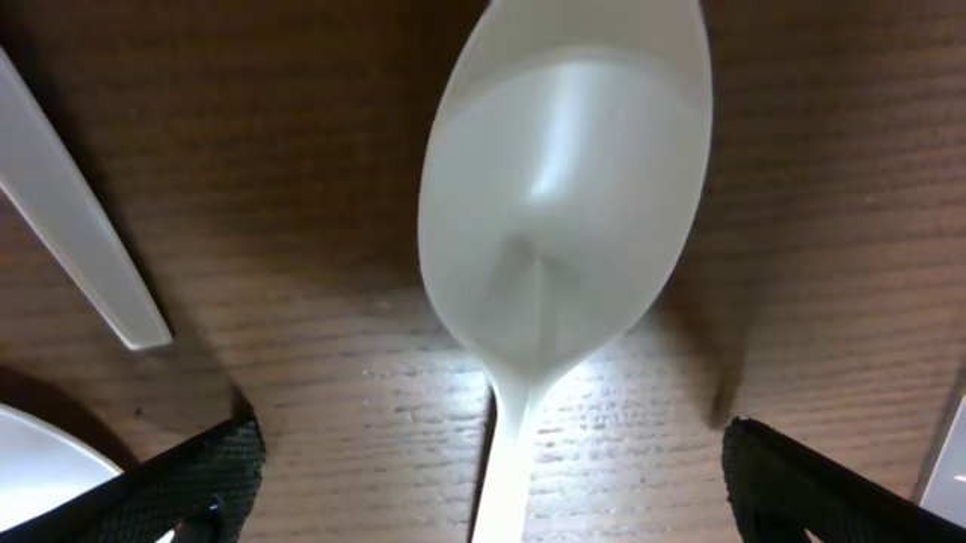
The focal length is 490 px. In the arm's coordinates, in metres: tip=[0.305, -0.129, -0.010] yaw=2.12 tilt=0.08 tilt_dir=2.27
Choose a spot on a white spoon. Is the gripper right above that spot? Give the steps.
White spoon: at (571, 136)
Where the gripper would land: (480, 434)
Gap right in the picture ≈ 0.012 m
Gap up in the picture ≈ 0.060 m
Picture right, in the arm's axes = (cos(yaw), sin(yaw)) = (cos(2.12), sin(2.12)) = (-0.522, 0.853)
Picture up, in the arm's axes = (-sin(yaw), cos(yaw)) = (-0.853, -0.522)
Move = gap right × picture right + gap up × picture up = 0.012 × (-0.522, 0.853) + 0.060 × (-0.853, -0.522) = (-0.057, -0.021) m
Target = tip + move = (0.305, -0.129) + (-0.057, -0.021) = (0.248, -0.150) m
Distance to move = √((-0.057)² + (-0.021)²) = 0.061 m
Lined up (within 0.02 m)? 0.061 ≥ 0.02, so no
